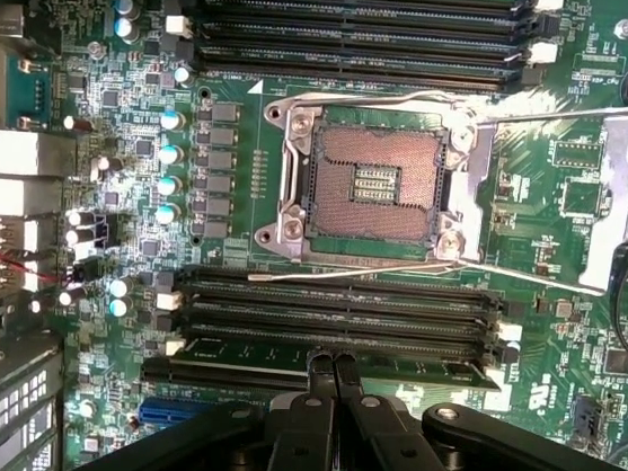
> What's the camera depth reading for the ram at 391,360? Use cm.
20.2 cm
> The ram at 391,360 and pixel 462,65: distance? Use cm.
13.3 cm
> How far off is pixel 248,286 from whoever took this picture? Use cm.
20.4 cm
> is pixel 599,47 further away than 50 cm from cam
Nope
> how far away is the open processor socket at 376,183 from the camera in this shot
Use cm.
19.9 cm
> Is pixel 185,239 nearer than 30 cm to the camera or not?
Yep
